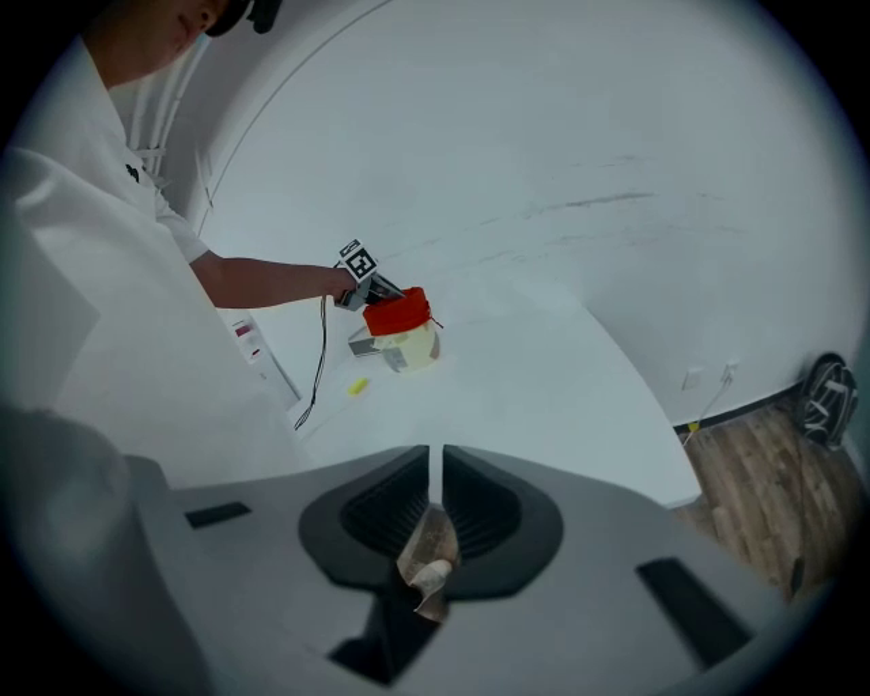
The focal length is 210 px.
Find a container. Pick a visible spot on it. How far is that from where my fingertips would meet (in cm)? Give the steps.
Where the fingertips would meet: pixel (422, 444), depth: about 10.7 cm
Container: pixel (400, 325), depth: about 50.5 cm
Ahead = object depth - fingertip depth = 50.5 - 10.7 = 39.8 cm
Right of the fingertips: about -8.1 cm
Down from the fingertips: about -10.7 cm
Straight-line distance = sqrt(ahead^2 + right^2 + down^2) = sqrt(39.8^2 + (-8.1)^2 + (-10.7)^2) = 42.0 cm
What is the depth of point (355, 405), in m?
0.48
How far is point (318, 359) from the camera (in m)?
1.12
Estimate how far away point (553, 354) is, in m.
0.41
